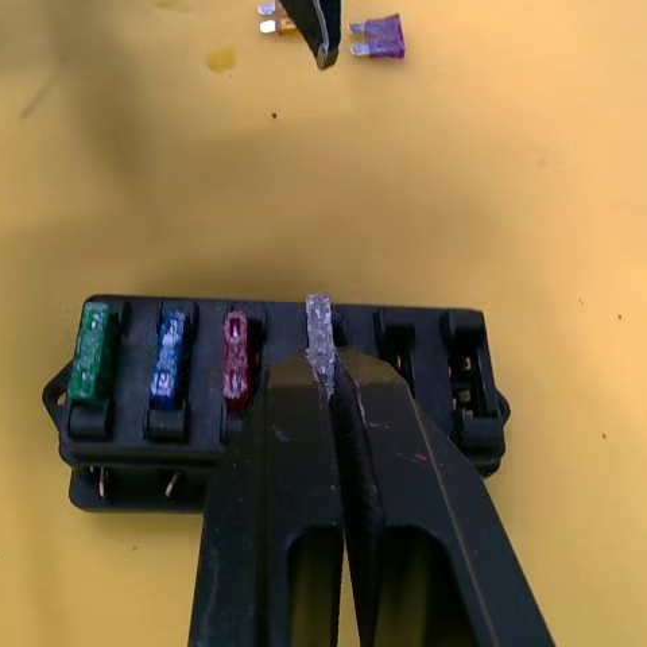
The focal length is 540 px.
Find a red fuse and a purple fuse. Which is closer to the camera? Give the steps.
Red fuse: pixel (240, 357), depth ≈ 11.1 cm
Purple fuse: pixel (384, 37), depth ≈ 18.4 cm
Compare the depths: 11.1 < 18.4
Answer: red fuse
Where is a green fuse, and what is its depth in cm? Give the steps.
Location: (93, 367)
Opposite edges: (87, 401), (105, 305)
Size in pixels = sqrt((105 - 87)^2 + (401 - 305)^2) = 98 px
True size ≈ 2.1 cm
Depth = focal length * true size / size in pixels = 540 * 2.1 / 98 = 11.6 cm
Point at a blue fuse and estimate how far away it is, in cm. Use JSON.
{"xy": [165, 390], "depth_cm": 10.8}
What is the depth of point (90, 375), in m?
0.109
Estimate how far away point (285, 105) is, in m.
0.173
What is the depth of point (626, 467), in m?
0.129
